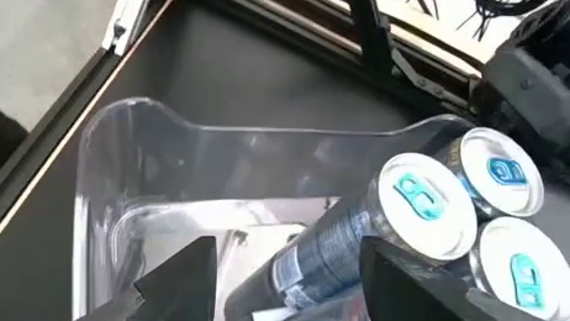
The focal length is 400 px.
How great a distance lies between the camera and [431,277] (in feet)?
0.266

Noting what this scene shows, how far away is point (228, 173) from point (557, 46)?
0.978ft

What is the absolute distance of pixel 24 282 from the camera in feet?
0.733

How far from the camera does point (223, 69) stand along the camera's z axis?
0.372 metres

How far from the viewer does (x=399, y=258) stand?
0.091 metres

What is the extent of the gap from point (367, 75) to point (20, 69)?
124.4 centimetres

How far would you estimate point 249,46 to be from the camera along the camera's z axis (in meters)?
0.400

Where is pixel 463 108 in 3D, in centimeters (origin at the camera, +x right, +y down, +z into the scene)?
(18.8, -5.5, 44.7)

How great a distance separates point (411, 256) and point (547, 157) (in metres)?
0.201

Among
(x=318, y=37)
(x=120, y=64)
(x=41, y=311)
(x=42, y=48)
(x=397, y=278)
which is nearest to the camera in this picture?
(x=397, y=278)

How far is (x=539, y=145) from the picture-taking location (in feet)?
0.729

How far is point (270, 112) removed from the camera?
0.365 meters

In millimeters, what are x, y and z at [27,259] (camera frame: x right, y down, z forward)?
(-159, 61, 230)

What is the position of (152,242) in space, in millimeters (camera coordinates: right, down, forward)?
(-90, 56, 264)

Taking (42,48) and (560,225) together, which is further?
(42,48)

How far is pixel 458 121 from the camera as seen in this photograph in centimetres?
26.8

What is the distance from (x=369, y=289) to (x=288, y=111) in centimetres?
28.7

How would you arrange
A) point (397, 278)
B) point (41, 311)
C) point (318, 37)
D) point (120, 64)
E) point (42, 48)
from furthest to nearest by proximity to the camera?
point (42, 48)
point (318, 37)
point (120, 64)
point (41, 311)
point (397, 278)

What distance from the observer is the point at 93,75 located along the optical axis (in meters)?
0.317

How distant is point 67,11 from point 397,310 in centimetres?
165.9

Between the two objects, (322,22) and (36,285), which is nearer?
(36,285)

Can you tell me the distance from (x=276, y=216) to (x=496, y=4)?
3.838 feet
